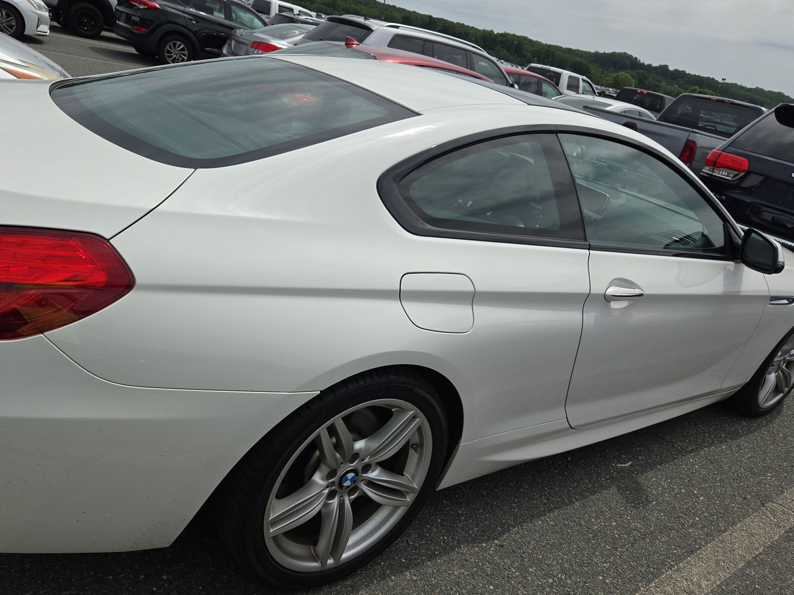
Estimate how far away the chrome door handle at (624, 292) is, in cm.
202.6
